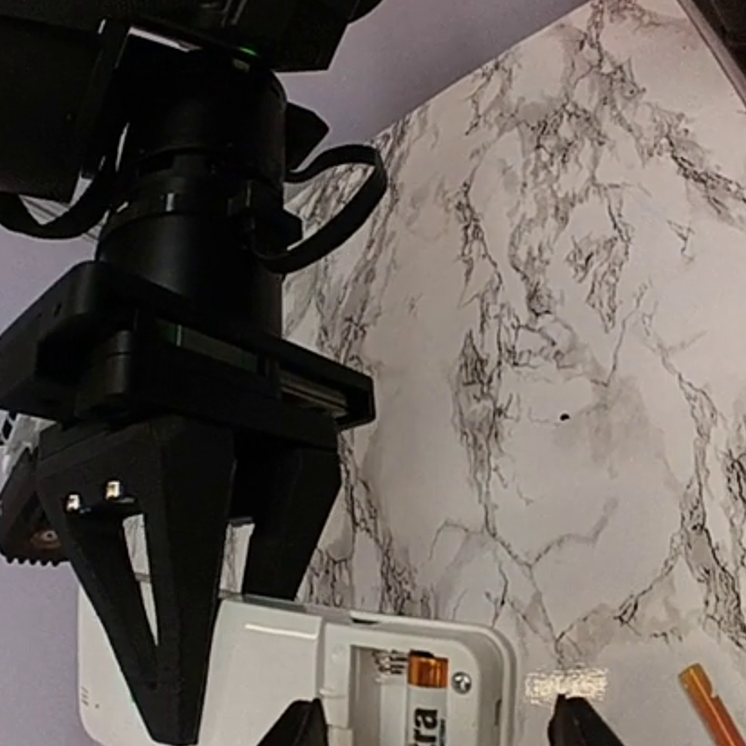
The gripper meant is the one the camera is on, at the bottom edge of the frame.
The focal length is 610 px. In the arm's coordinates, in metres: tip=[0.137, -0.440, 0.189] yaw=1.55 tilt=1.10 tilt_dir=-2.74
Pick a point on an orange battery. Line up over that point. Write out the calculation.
Orange battery: at (716, 716)
Going straight down, the gripper lands at: (459, 728)
Error right in the picture: about 0.002 m
Error up in the picture: about -0.002 m
Picture right, in the arm's axes = (cos(yaw), sin(yaw)) = (cos(1.55), sin(1.55)) = (0.021, 1.000)
Picture up, in the arm's axes = (-sin(yaw), cos(yaw)) = (-1.000, 0.021)
Move = error right * picture right + error up * picture up = 0.002 * (0.021, 1.000) + (-0.002) * (-1.000, 0.021) = (0.002, 0.002) m
Goal = tip + move = (0.137, -0.440) + (0.002, 0.002) = (0.139, -0.438) m
Length of the move = sqrt(0.002^2 + 0.002^2) = 0.003 m
Already lined up (within 0.02 m)? 0.003 < 0.02, so yes
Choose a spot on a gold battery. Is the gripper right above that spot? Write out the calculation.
Gold battery: at (427, 719)
Going straight down, the gripper lands at: (459, 728)
Error right in the picture: about -0.006 m
Error up in the picture: about 0.002 m
Picture right, in the arm's axes = (cos(yaw), sin(yaw)) = (cos(1.55), sin(1.55)) = (0.021, 1.000)
Picture up, in the arm's axes = (-sin(yaw), cos(yaw)) = (-1.000, 0.021)
Move = error right * picture right + error up * picture up = -0.006 * (0.021, 1.000) + 0.002 * (-1.000, 0.021) = (-0.002, -0.006) m
Goal = tip + move = (0.137, -0.440) + (-0.002, -0.006) = (0.135, -0.446) m
Length of the move = sqrt((-0.002)^2 + (-0.006)^2) = 0.006 m
Lined up (within 0.02 m)? 0.006 < 0.02, so yes
